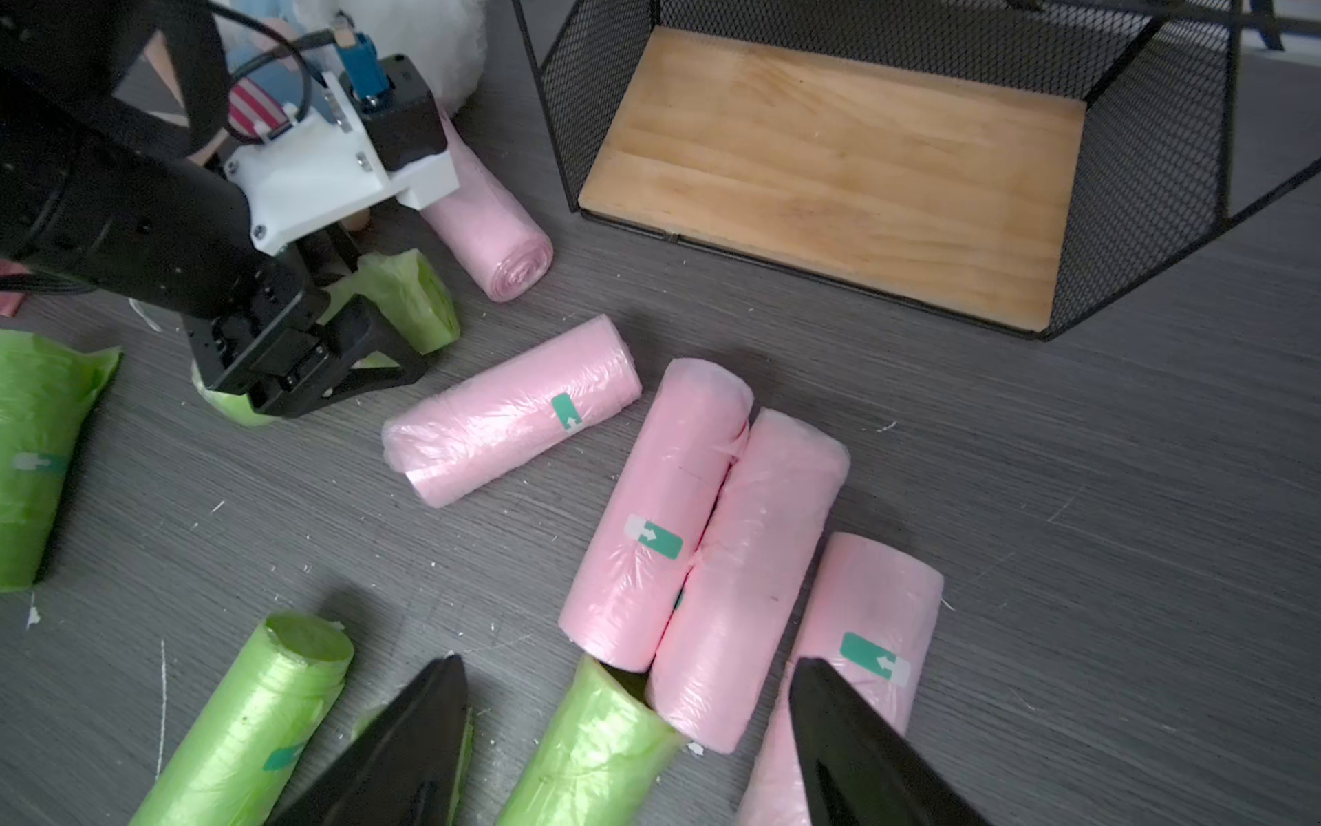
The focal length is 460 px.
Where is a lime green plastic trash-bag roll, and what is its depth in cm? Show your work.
Location: (222, 781)
Edges: (205, 706), (295, 764)
Size in pixels = sqrt((295 - 205)^2 + (764 - 706)^2) = 107 px
Actual size ≈ 5.0 cm
Depth = focal length * actual size / size in pixels = 460 * 5.0 / 107 = 21.5 cm
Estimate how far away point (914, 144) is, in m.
0.286
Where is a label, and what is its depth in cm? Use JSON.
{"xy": [860, 649], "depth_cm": 19.0}
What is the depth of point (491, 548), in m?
0.269
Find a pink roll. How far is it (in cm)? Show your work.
Location: (635, 566)
Edges: (612, 493), (701, 531)
Size in pixels = sqrt((701 - 612)^2 + (531 - 493)^2) = 97 px
Actual size ≈ 4.7 cm
Depth = focal length * actual size / size in pixels = 460 * 4.7 / 97 = 22.3 cm
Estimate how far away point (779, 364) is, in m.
0.275
